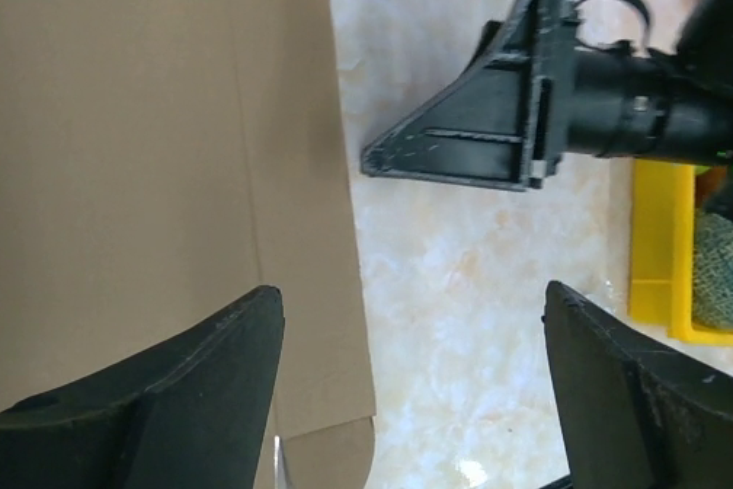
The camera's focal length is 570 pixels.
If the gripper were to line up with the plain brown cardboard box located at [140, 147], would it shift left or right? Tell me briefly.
Measured against the claw, the plain brown cardboard box located at [140, 147] lies left.
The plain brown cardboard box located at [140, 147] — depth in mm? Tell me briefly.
The plain brown cardboard box located at [140, 147] is at a depth of 281 mm.
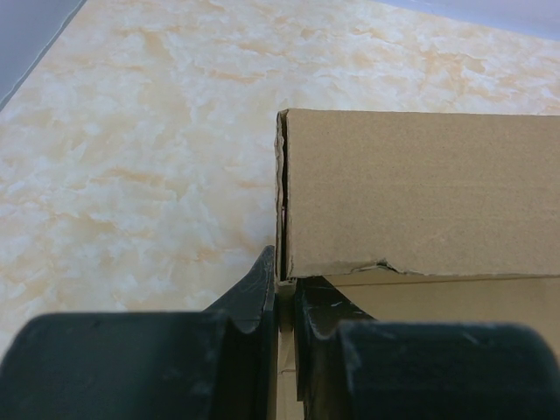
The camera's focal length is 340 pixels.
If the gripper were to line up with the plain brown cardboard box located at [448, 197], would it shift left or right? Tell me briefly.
Measured against the claw, the plain brown cardboard box located at [448, 197] lies right.
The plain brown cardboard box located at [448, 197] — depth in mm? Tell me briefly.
The plain brown cardboard box located at [448, 197] is at a depth of 95 mm.
